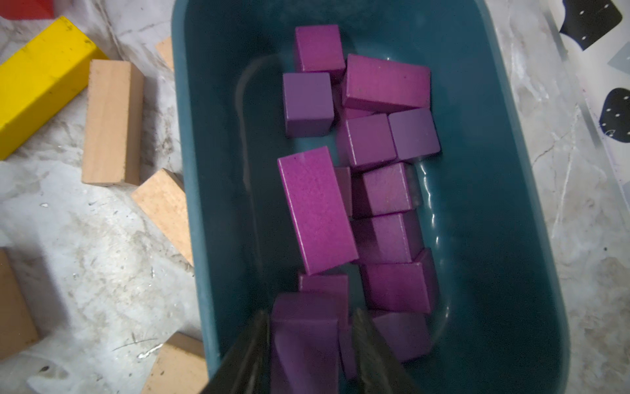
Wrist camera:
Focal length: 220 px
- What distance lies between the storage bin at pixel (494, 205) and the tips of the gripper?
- Close to 0.123 m.
